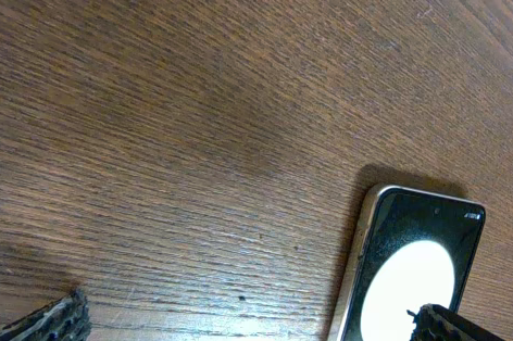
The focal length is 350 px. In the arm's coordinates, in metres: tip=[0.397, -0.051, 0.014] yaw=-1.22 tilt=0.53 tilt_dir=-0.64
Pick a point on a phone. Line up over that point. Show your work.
Phone: pixel (417, 231)
Where the gripper would land: (219, 282)
Offset right in the image ≈ 0.084 m
Offset up in the image ≈ 0.010 m
Image right, in the arm's axes = (cos(yaw), sin(yaw)) = (cos(-1.22), sin(-1.22)) = (0.344, -0.939)
Image up, in the arm's axes = (-sin(yaw), cos(yaw)) = (0.939, 0.344)
Move = offset right × image right + offset up × image up = 0.084 × (0.344, -0.939) + 0.010 × (0.939, 0.344) = (0.038, -0.075) m
Goal = tip + move = (0.397, -0.051) + (0.038, -0.075) = (0.435, -0.126) m
Length of the move = √(0.038² + (-0.075)²) = 0.084 m
Lined up before the move (within 0.02 m)? 0.084 ≥ 0.02, so no
